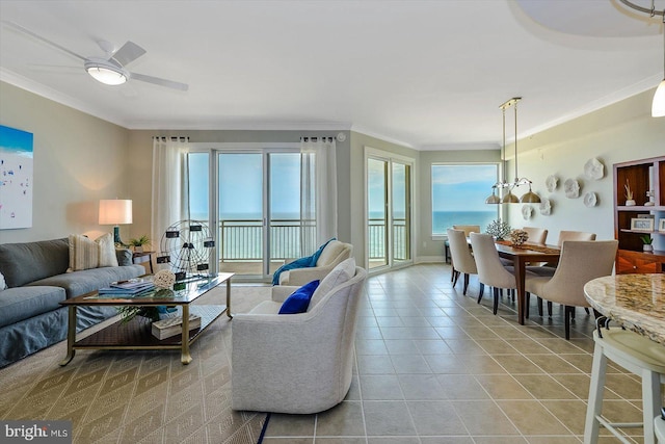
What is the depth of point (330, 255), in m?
3.457
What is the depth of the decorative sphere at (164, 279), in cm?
265.4
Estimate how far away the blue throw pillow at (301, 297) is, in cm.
193.9
